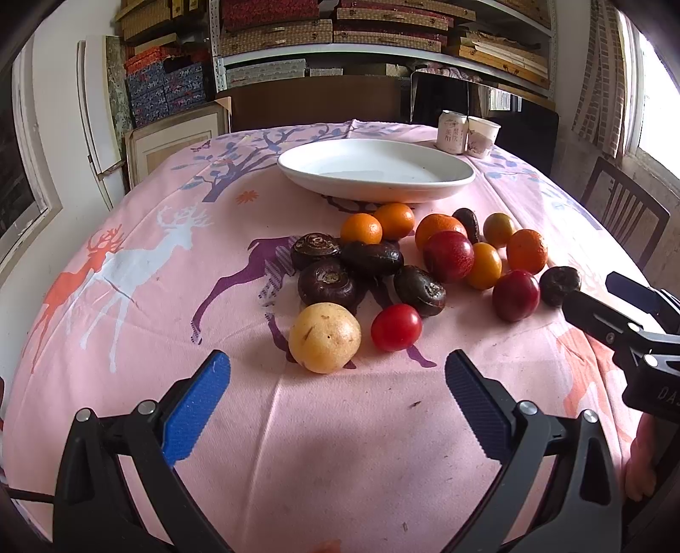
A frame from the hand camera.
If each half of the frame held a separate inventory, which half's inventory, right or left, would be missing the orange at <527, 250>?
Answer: left
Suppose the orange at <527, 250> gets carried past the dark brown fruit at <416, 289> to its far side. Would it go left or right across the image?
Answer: left
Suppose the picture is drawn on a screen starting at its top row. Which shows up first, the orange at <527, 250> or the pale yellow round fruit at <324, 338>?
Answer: the orange
